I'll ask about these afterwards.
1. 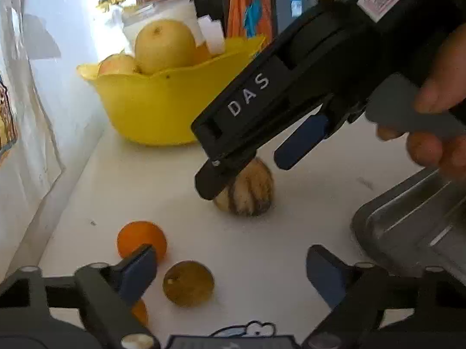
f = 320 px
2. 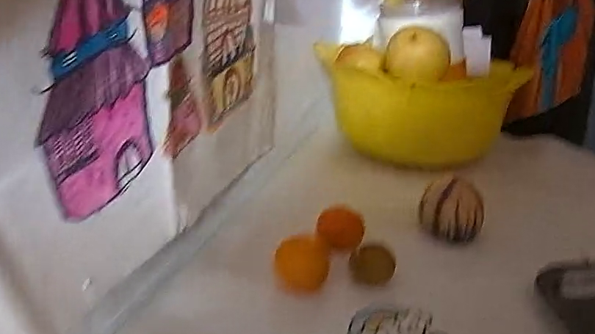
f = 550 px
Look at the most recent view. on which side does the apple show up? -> right
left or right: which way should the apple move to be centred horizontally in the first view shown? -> right
